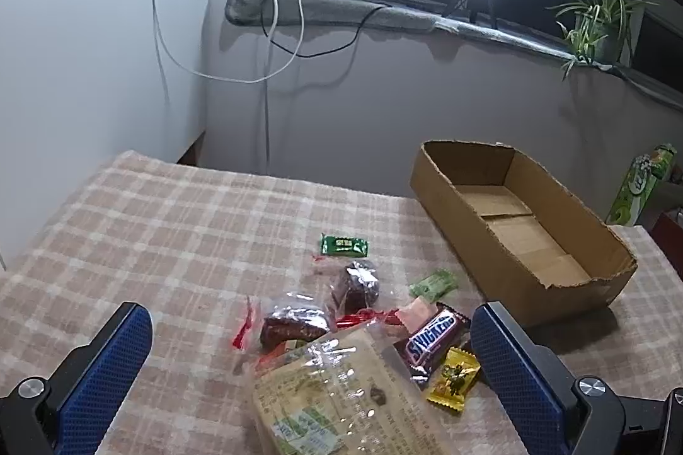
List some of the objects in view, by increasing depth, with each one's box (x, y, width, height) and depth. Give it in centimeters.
- yellow candy packet: [425, 347, 55, 65]; 24.4 cm
- plastic-wrapped brown snack: [260, 293, 73, 59]; 25.2 cm
- plastic-wrapped brown snack: [332, 259, 48, 56]; 29.0 cm
- green candy packet: [409, 268, 48, 36]; 32.6 cm
- green candy packet: [320, 235, 49, 23]; 36.5 cm
- cardboard box: [411, 141, 226, 185]; 39.3 cm

